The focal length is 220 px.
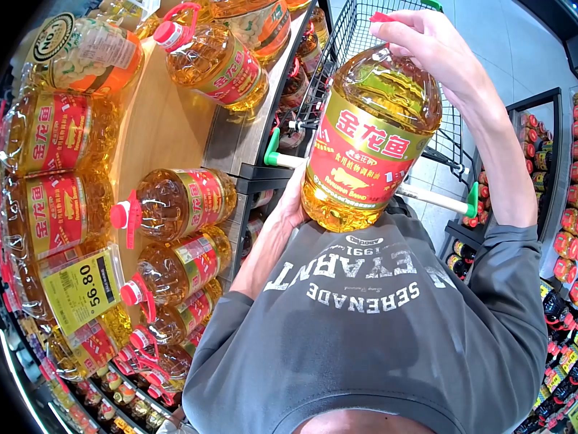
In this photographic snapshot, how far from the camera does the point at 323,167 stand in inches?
11.79

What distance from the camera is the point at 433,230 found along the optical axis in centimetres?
124.6

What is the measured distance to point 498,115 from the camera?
101 mm

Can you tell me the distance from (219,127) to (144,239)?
1.236 feet

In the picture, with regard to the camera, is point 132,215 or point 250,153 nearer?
point 132,215

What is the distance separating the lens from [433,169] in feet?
3.90

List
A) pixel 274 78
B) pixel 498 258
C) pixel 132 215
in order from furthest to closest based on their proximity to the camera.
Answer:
1. pixel 274 78
2. pixel 132 215
3. pixel 498 258

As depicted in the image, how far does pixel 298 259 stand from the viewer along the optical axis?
1.107 ft

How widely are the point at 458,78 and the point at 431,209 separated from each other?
1.41 metres

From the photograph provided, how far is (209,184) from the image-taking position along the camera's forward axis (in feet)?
1.60

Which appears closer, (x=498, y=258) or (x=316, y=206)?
(x=498, y=258)

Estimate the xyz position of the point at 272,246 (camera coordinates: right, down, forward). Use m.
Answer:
(-0.031, 0.055, 0.413)

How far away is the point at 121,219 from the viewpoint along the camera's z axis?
0.983 ft

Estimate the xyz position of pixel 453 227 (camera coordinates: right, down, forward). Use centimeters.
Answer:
(104.8, 6.4, 114.0)

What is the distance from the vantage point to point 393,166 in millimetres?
249

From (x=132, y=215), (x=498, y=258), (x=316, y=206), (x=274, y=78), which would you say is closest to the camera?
(x=498, y=258)

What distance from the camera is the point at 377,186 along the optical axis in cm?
27.6

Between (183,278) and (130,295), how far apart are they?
0.13 metres

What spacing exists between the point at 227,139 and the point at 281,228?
349 mm

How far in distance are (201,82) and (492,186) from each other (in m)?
0.51

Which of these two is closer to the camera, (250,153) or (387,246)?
(387,246)

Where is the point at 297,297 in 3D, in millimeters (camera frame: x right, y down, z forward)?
(8, 87, 230)

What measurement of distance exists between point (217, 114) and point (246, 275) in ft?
1.58
